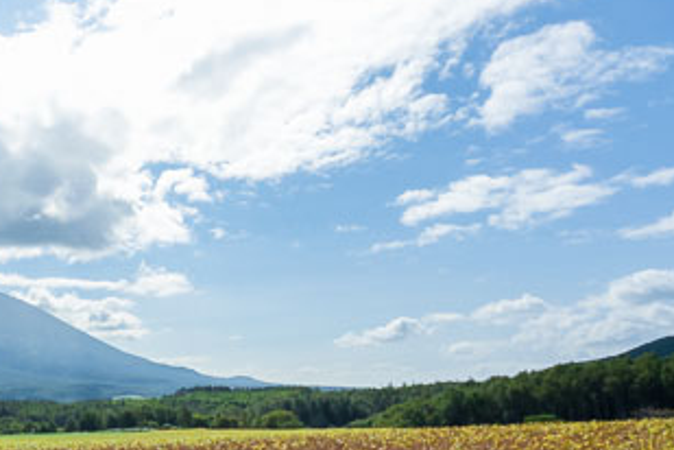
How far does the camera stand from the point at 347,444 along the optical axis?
37.1m

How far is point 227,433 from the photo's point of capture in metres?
62.8

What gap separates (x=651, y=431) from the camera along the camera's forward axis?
37242 mm

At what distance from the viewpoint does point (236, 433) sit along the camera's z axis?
62.6m

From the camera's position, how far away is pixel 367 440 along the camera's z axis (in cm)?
4040

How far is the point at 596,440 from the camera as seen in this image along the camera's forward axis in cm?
3334

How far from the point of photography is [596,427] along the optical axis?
42025mm
